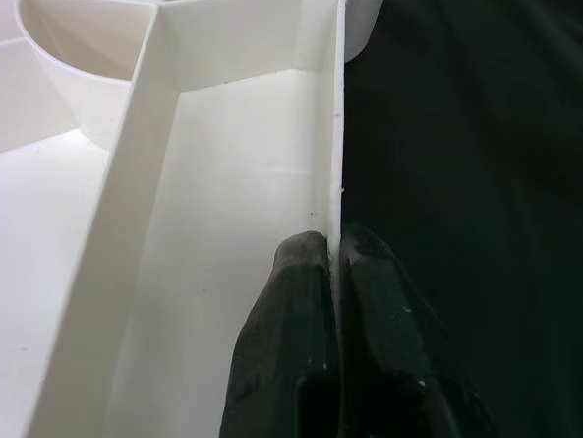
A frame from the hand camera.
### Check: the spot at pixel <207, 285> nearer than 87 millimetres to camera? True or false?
False

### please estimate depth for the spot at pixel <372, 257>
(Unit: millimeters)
Estimated at 74 millimetres.

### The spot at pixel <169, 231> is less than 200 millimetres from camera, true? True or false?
True

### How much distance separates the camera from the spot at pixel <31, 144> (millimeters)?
About 175 millimetres.

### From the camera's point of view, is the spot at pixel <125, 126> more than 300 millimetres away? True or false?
False

